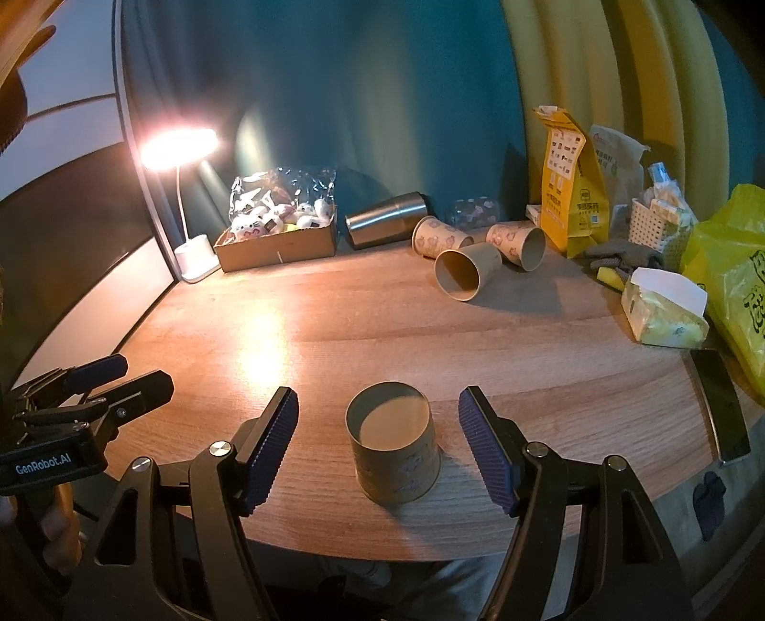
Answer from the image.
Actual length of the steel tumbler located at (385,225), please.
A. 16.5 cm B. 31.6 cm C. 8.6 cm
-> A.
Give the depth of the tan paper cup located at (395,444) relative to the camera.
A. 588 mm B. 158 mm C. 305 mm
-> B.
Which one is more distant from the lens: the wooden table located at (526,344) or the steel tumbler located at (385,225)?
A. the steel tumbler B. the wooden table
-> A.
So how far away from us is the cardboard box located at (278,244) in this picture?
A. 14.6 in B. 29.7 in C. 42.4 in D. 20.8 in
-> D.
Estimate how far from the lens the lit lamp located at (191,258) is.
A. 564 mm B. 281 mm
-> A.
